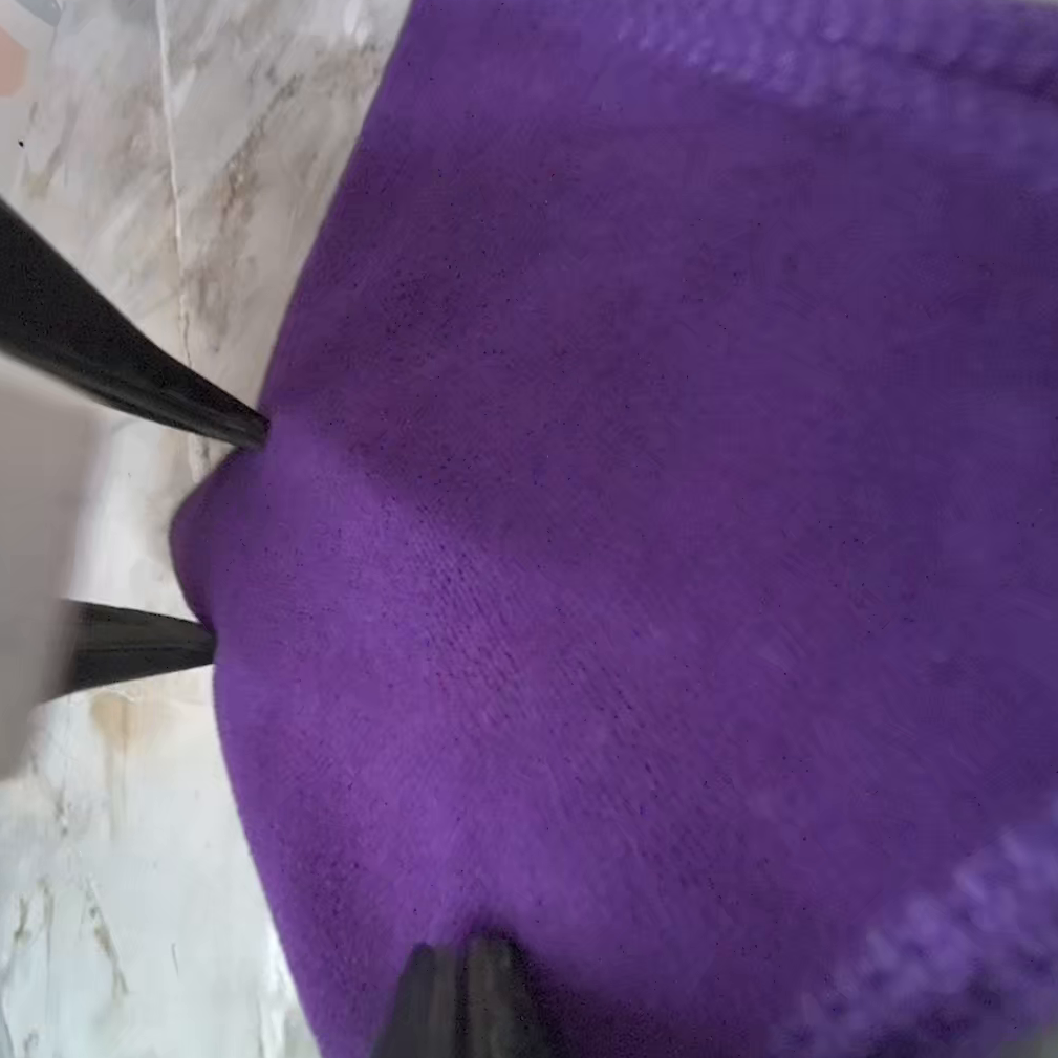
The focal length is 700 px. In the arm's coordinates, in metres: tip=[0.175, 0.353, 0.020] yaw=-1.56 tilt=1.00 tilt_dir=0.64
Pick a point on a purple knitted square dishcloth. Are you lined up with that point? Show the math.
Purple knitted square dishcloth: pixel (833, 568)
Where the gripper would land if lowered straight down: (470, 976)
Error right in the image ≈ 0.052 m
Error up in the image ≈ 0.042 m
Image right, in the arm's axes = (cos(yaw), sin(yaw)) = (cos(-1.56), sin(-1.56)) = (0.011, -1.000)
Image up, in the arm's axes = (-sin(yaw), cos(yaw)) = (1.000, 0.011)
Move = error right × image right + error up × image up = 0.052 × (0.011, -1.000) + 0.042 × (1.000, 0.011) = (0.043, -0.052) m
Goal = tip + move = (0.175, 0.353) + (0.043, -0.052) = (0.218, 0.301) m
Length of the move = √(0.043² + (-0.052)²) = 0.067 m
Lined up (within 0.02 m)? 0.067 ≥ 0.02, so no
